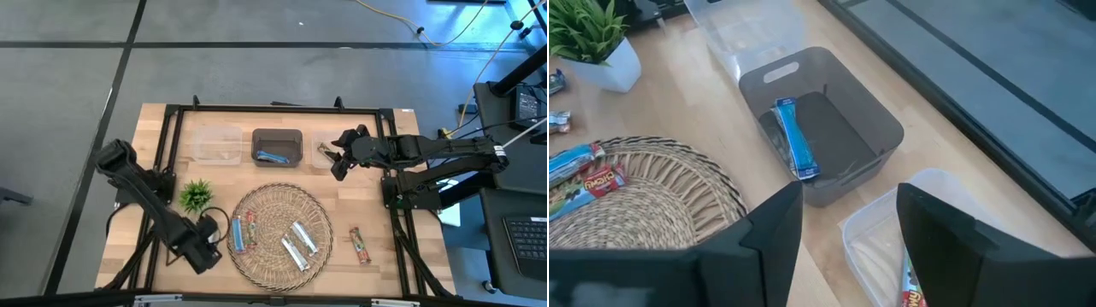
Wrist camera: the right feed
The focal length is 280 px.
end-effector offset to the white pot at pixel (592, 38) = left by 31.9 cm, up by 7.1 cm, forward by 30.2 cm
